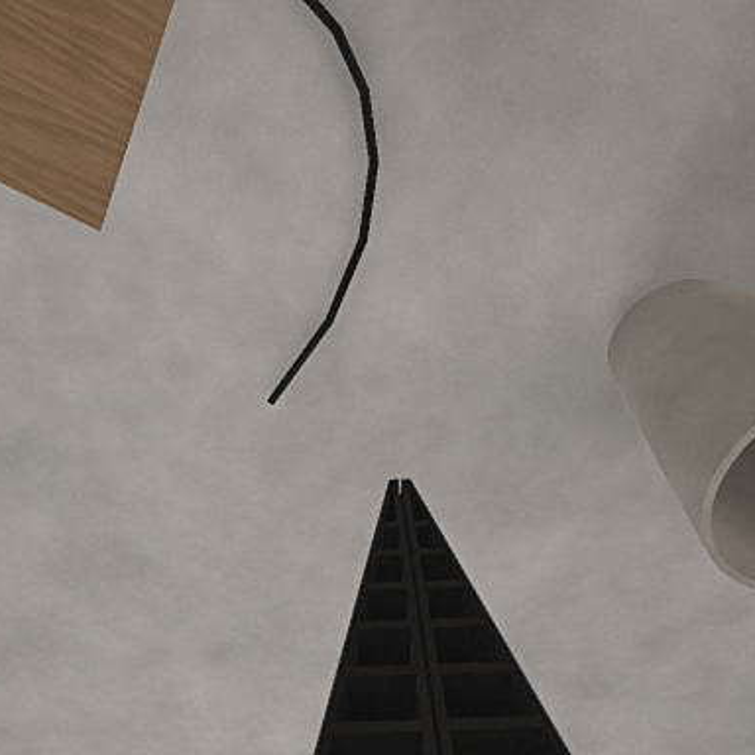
Question: How far to the side of the end effector does the cup lie?
[A] right 10.1 centimetres
[B] left 10.1 centimetres
Answer: [A]

Question: From where the fingers are now, what move reaches the spot at (18, 183)? Give all three directions.
[A] right 14.9 centimetres, up 6.8 centimetres and forward 11.3 centimetres
[B] right 14.9 centimetres, down 6.8 centimetres and forward 11.3 centimetres
[C] left 14.9 centimetres, up 6.8 centimetres and forward 11.3 centimetres
[D] left 14.9 centimetres, down 6.8 centimetres and forward 11.3 centimetres
Answer: [C]

Question: So how far away from us is the cup in this picture?
[A] 59.2 centimetres
[B] 31.9 centimetres
[C] 17.1 centimetres
Answer: [C]

Question: What distance along the pointing axis separates the jaws from the spot at (67, 419)?
[A] 10.9 centimetres
[B] 17.1 centimetres
Answer: [A]

Question: lateral offset of the spot at (67, 419) from the gripper fingers?
[A] left 15.7 centimetres
[B] right 15.7 centimetres
Answer: [A]

